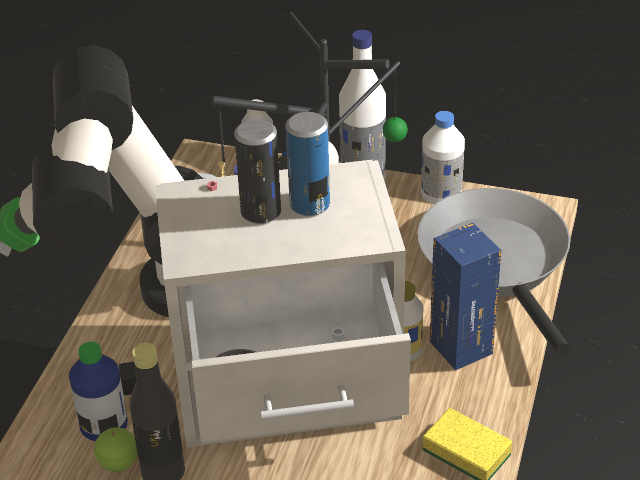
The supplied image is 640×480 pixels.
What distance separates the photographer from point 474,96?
372.8 cm

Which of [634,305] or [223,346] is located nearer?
[223,346]

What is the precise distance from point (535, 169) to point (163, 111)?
40.21 inches

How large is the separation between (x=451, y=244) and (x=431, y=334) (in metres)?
0.187

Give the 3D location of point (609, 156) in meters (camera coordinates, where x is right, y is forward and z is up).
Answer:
(0.747, 3.507, 0.216)

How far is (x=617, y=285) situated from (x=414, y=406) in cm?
132.9

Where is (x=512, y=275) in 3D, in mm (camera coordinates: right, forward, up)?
(302, 2133, -56)

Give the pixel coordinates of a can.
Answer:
[258,171]

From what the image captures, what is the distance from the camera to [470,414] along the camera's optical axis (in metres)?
1.920

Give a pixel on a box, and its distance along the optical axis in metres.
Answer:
(464,295), 1.893 metres

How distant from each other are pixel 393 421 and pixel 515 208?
0.491m

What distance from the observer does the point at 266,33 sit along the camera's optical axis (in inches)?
157.51

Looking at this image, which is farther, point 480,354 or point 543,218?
point 543,218

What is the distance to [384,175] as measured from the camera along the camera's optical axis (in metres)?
2.291

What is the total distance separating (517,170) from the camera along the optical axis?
11.393 ft

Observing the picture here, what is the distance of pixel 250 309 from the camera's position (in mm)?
1810

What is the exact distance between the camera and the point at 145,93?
12.400 ft

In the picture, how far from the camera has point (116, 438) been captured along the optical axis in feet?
6.004

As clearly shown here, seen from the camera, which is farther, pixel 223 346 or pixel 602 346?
pixel 602 346
